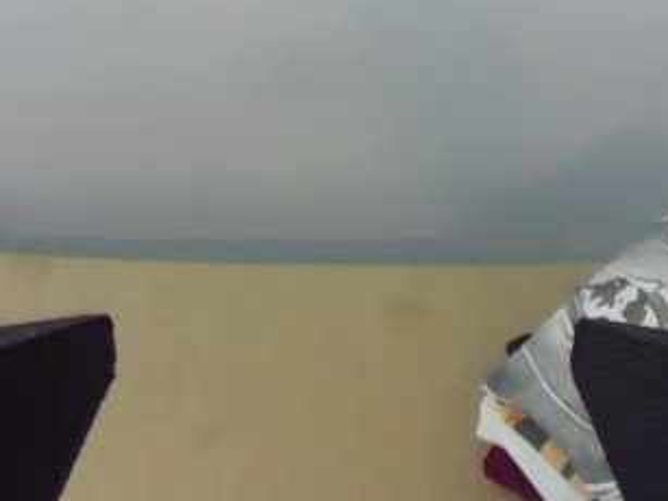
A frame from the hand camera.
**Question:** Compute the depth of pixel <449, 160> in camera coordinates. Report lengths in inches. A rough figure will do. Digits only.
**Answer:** 23

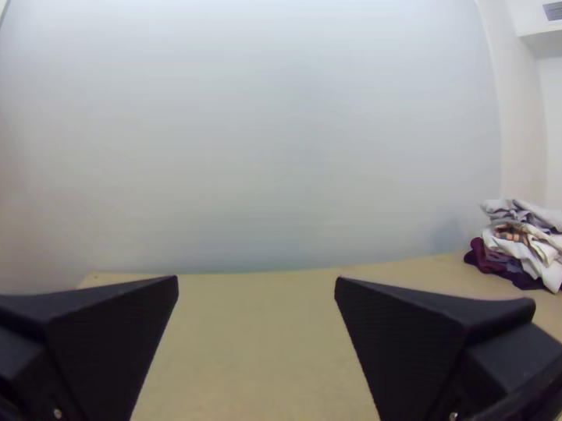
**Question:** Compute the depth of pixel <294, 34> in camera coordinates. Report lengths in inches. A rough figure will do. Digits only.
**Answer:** 22

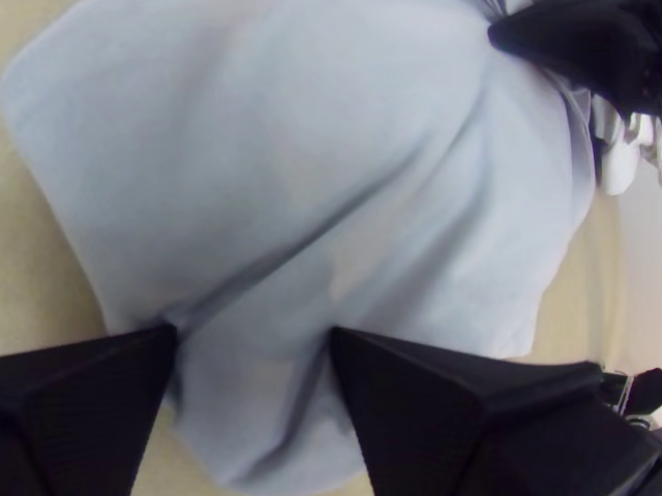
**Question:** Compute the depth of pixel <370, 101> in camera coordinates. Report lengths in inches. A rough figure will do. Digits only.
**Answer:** 4

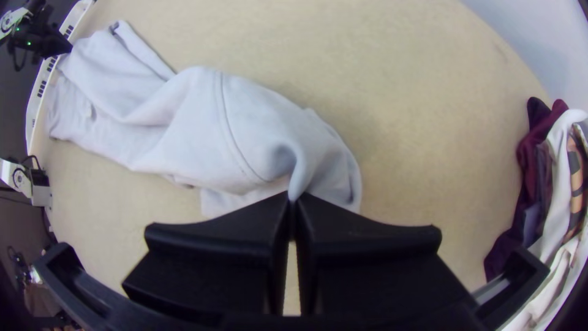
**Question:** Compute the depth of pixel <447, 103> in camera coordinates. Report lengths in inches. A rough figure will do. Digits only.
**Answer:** 7

